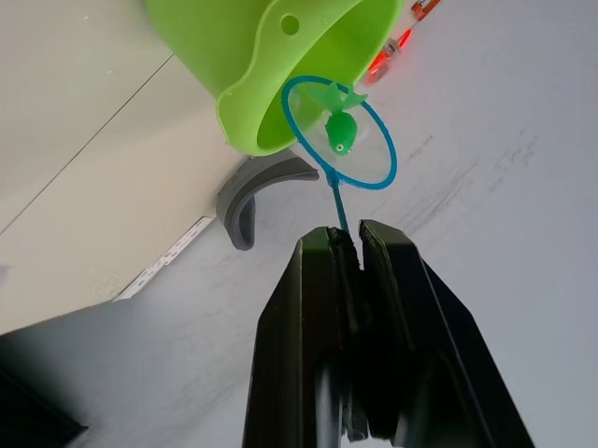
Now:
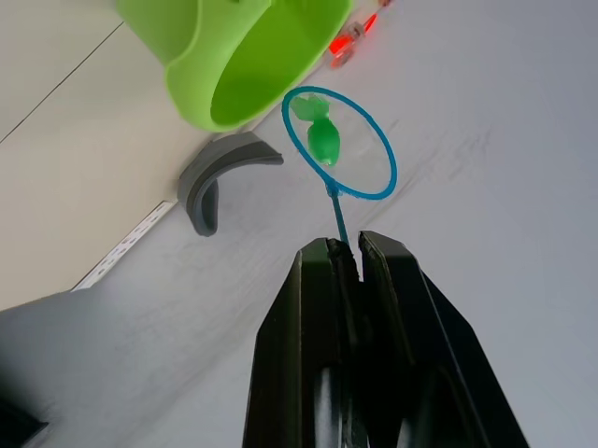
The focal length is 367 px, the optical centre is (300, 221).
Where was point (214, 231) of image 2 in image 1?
[251, 245]
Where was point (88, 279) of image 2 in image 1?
[129, 290]
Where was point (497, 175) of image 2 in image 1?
[538, 191]
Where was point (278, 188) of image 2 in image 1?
[313, 202]
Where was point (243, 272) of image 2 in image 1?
hidden
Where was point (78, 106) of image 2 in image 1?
[136, 129]
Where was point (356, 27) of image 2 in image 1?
[390, 43]
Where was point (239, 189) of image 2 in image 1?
[275, 203]
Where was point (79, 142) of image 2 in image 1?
[134, 162]
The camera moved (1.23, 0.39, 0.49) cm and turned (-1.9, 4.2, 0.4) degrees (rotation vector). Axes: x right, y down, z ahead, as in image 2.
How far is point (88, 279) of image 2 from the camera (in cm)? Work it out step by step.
In image 1: (129, 290)
Lens distortion: small
Without the rotation = (129, 290) rotated by (1.9, -4.2, -0.4) degrees = (97, 281)
Shift in x = 97 - 88 = 9 px, too small to triangulate
Depth by eye: about 59.6 cm
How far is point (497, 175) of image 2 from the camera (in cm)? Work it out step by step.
In image 1: (538, 191)
Lens distortion: small
Without the rotation = (538, 191) rotated by (1.9, -4.2, -0.4) degrees = (502, 179)
Shift in x = 502 - 497 = 5 px, too small to triangulate
Depth by eye: about 58.9 cm
